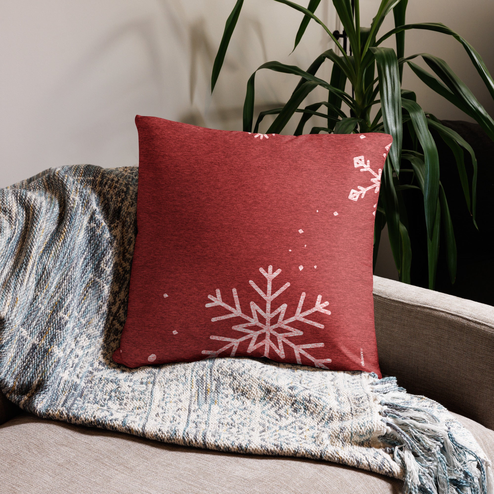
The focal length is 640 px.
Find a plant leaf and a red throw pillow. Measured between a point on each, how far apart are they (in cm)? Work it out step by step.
Plant leaf: at (428, 161), depth ≈ 134.2 cm
Red throw pillow: at (253, 248), depth ≈ 113.1 cm
Offset across the image ≈ 41.1 cm
Depth offset = 134.2 - 113.1 = 21.1 cm
Total distance = √(offset across the image² + depth offset²) = √(41.1² + 21.1²) = 46.2 cm
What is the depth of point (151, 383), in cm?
112.5
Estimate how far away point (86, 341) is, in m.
1.175
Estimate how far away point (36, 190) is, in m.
1.234
